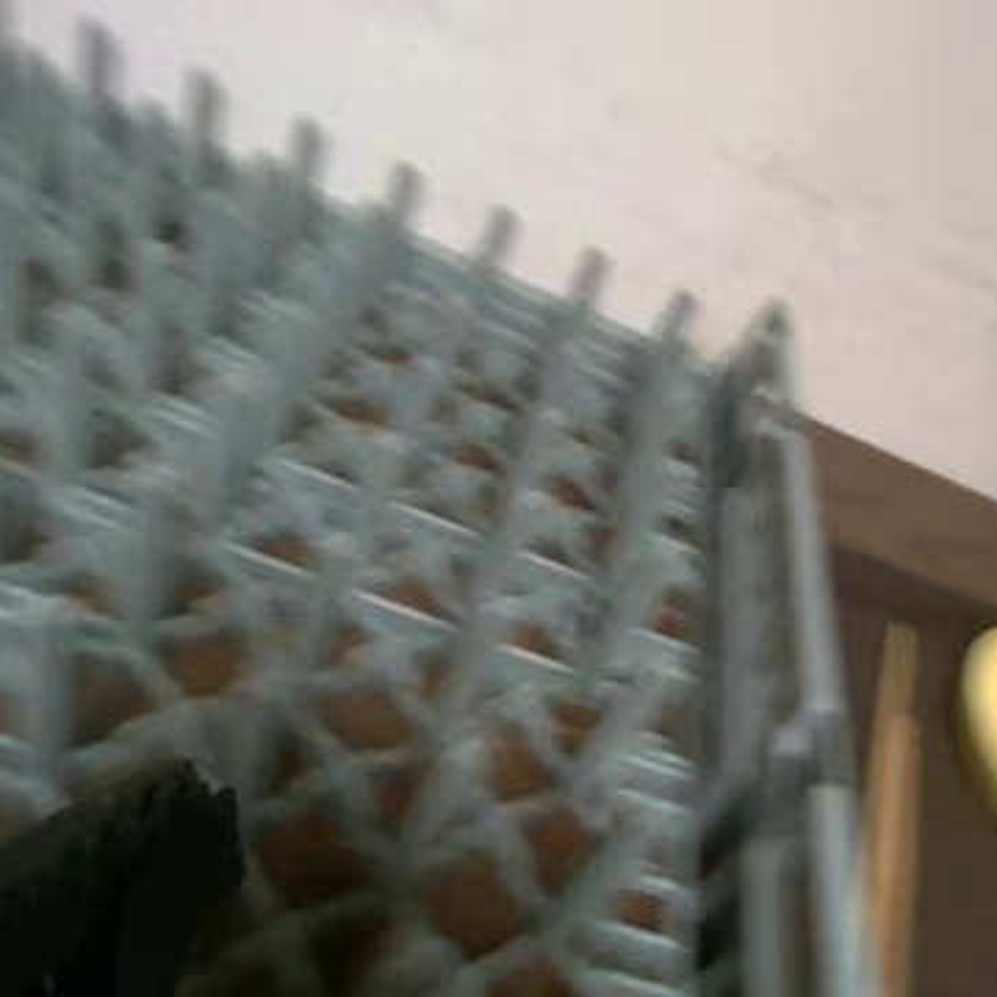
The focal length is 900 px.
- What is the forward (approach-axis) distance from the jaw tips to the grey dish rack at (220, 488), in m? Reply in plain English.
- The approach depth from the fingertips to the grey dish rack at (220, 488) is about 0.24 m.
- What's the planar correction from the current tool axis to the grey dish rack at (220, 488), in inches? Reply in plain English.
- In the gripper frame, pointing the fingers straight at the grey dish rack at (220, 488) calls for a shift of 6 in to the left and 3 in down.
